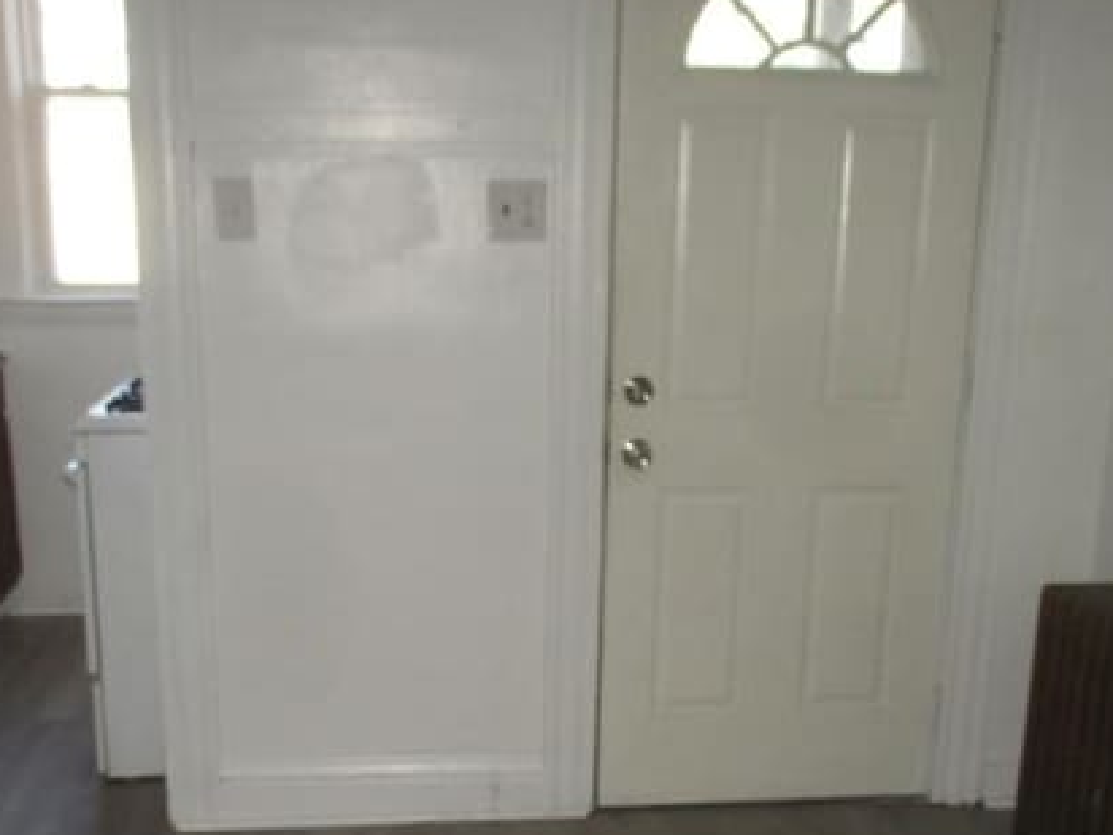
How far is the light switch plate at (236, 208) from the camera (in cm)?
298.4
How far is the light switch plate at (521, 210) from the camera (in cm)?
304.7
